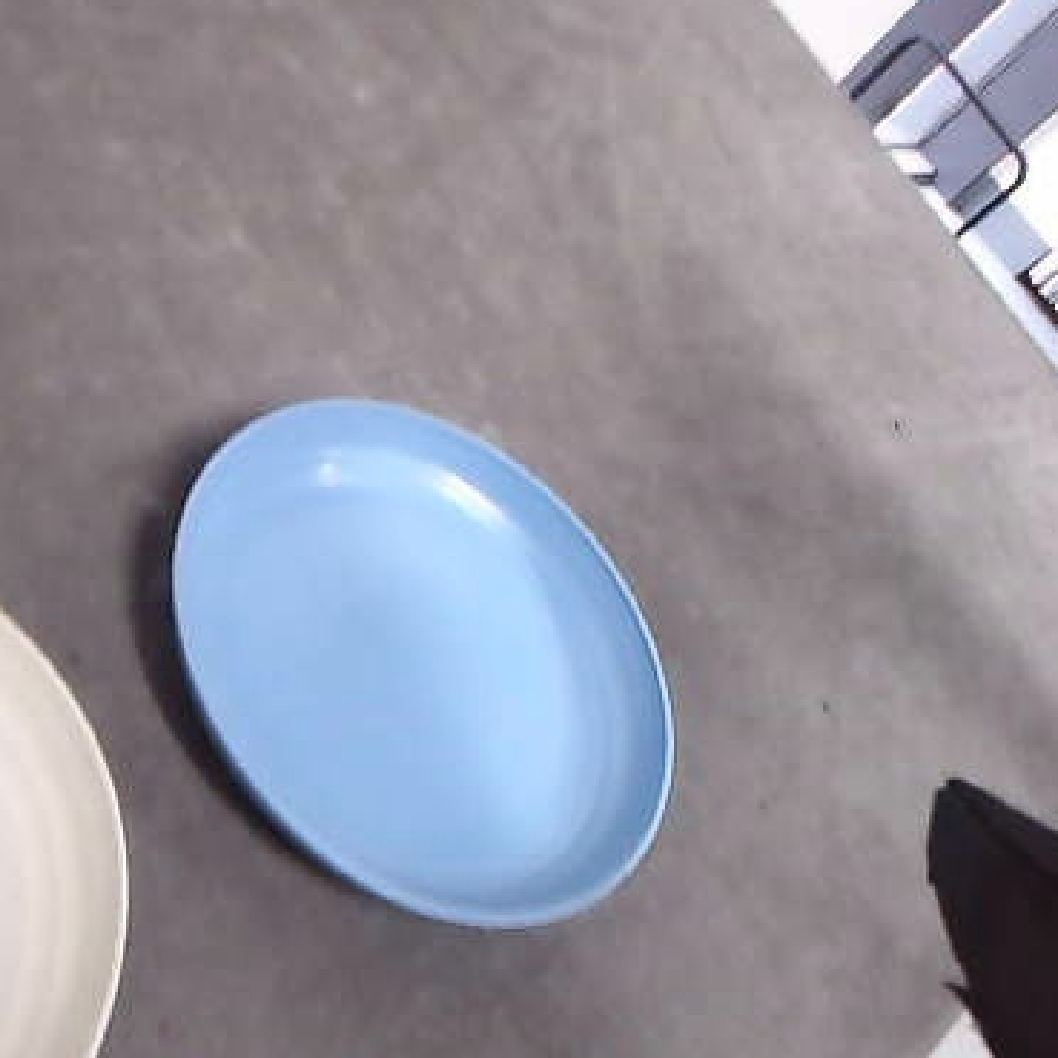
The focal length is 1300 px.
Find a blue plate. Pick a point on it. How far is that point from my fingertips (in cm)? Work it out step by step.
Where the fingertips would meet: pixel (464, 824), depth ~ 12.3 cm
Blue plate: pixel (420, 655), depth ~ 46.2 cm
Forward = object depth - fingertip depth = 46.2 - 12.3 = 33.9 cm
Right of the fingertips ~ -1.3 cm
Down from the fingertips ~ 2.1 cm
Total distance = sqrt(forward**2 + right**2 + down**2) = sqrt(33.9**2 + (-1.3)**2 + 2.1**2) = 34.0 cm
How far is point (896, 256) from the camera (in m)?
0.932
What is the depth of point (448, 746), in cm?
44.7
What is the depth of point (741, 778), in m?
0.533
